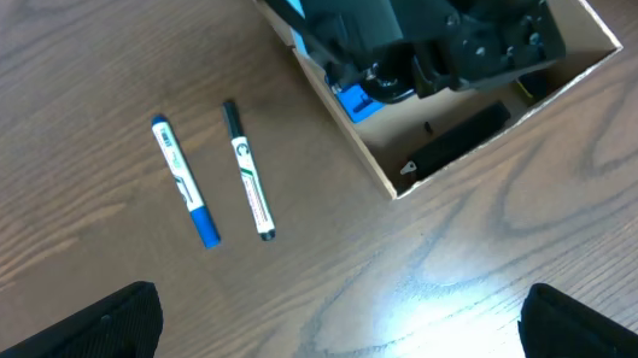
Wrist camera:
Pixel (270, 166) appears at a camera distance of 0.384 m.
Pixel (601, 97) appears at a camera distance of 0.346 m.
Pixel (253, 129) appears at a camera distance of 0.389 m.
Pixel (144, 353) appears at a camera distance of 0.093 m.
Pixel (247, 17) appears at a camera distance of 0.401 m.
Pixel (405, 224) appears at a camera distance of 0.362 m.
